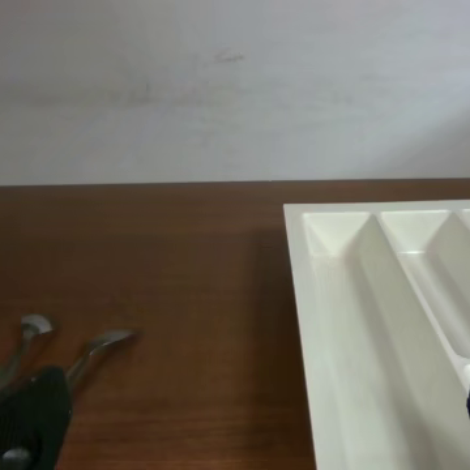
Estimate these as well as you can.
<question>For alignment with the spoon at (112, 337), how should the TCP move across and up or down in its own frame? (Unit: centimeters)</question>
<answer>Left: 12.9 cm, down: 15.3 cm</answer>
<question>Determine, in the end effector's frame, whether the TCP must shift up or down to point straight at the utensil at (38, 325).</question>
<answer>Down</answer>
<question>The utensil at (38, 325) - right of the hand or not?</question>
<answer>No</answer>
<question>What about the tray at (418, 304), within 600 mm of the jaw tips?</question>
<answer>Yes</answer>
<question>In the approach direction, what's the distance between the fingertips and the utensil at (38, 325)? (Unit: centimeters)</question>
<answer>21.3 cm</answer>
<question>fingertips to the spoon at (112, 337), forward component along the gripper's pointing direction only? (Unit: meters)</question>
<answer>0.201 m</answer>
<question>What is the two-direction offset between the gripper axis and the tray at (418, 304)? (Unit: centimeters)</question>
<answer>Right: 10.7 cm, down: 11.0 cm</answer>
